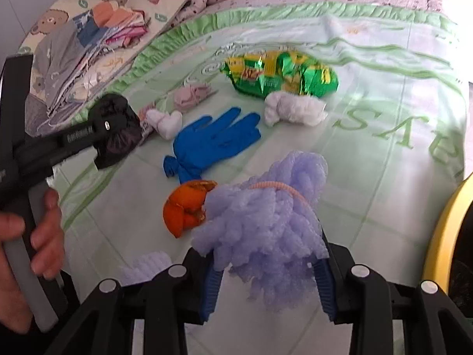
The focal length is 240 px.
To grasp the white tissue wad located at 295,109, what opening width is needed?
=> 1.4 inches
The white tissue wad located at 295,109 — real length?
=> 3.1 inches
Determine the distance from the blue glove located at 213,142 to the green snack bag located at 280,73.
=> 5.3 inches
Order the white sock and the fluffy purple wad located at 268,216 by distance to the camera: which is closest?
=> The fluffy purple wad
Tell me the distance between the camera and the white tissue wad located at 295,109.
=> 11.0 inches
